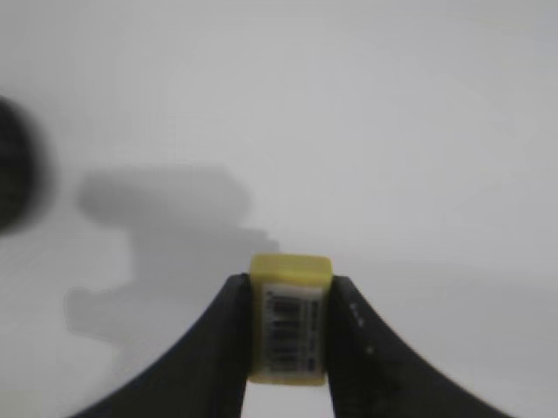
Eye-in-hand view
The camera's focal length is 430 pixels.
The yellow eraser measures 0.7 inches across.
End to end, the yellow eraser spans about 1.3 inches.
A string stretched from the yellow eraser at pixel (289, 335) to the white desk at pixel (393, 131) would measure 4.8 inches.
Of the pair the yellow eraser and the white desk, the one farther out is the white desk.
